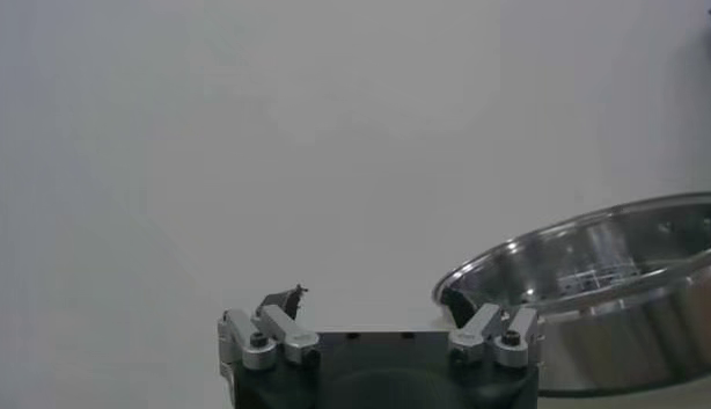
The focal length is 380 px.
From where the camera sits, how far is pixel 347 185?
69.2 cm

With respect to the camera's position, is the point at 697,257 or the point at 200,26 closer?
the point at 697,257

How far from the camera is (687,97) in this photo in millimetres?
866

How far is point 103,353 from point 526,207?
78.9cm

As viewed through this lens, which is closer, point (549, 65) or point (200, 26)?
point (200, 26)

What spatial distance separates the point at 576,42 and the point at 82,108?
97.2cm

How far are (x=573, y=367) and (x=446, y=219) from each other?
0.466 m

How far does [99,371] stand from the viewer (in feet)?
1.948

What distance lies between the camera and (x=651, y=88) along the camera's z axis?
2.793 feet

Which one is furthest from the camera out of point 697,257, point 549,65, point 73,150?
point 549,65

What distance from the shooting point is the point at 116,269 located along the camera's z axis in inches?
24.06

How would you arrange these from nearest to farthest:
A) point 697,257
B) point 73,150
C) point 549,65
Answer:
point 697,257, point 73,150, point 549,65

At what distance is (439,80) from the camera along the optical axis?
0.749m

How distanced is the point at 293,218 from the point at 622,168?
2.289 feet

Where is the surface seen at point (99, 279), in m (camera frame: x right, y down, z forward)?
(-0.413, 0.121, 0.605)

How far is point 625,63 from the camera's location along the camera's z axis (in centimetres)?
84.8

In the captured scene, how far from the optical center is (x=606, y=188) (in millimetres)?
790

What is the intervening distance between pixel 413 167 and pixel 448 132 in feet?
0.333

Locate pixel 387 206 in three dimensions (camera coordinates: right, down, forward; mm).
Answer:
(58, 4, 701)

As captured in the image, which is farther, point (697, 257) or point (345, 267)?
point (345, 267)

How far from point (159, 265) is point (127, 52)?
1.187ft

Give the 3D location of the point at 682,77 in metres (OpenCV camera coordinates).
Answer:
(0.752, -0.293, 0.872)

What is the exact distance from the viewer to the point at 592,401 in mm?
255
